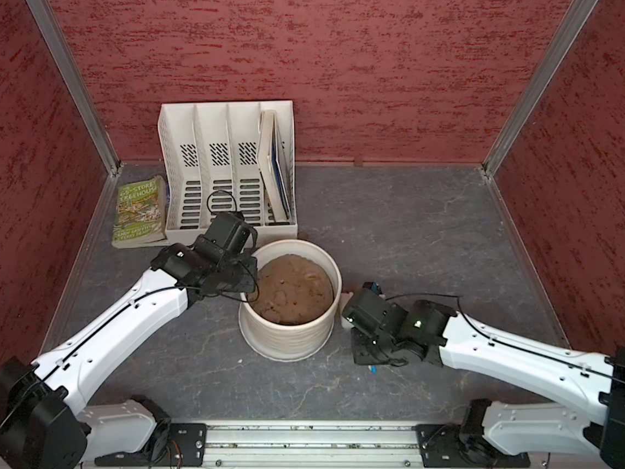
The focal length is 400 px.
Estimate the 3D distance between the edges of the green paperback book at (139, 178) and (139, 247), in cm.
21.7
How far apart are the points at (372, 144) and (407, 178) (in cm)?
14.8
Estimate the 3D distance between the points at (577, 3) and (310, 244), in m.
0.793
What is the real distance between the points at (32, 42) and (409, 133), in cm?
99.9
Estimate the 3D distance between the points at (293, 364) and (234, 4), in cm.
80.4
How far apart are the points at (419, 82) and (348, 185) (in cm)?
34.4
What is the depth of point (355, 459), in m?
0.747
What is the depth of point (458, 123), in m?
1.153
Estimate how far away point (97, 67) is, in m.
1.011
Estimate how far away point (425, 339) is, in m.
0.543
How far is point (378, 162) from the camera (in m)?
1.275
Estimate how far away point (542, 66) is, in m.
0.985
